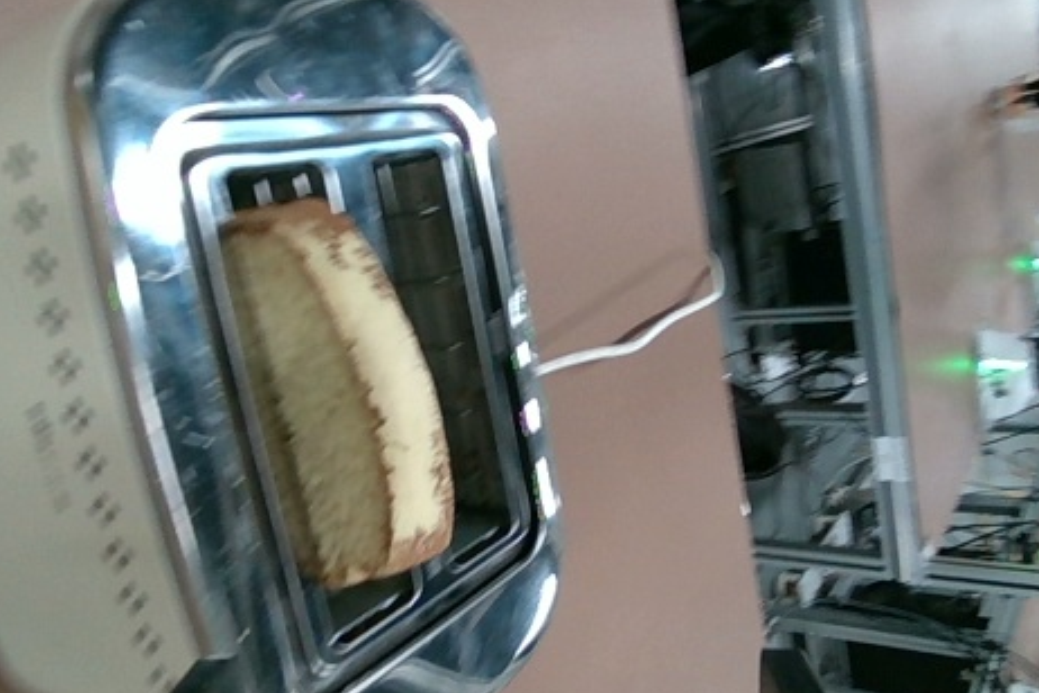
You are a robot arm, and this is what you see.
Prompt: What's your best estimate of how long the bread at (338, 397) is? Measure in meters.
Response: 0.10 meters

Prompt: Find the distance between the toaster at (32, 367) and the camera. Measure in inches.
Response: 9 inches

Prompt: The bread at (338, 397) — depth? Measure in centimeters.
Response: 21 centimeters

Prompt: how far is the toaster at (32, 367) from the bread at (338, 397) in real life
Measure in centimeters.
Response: 9 centimeters

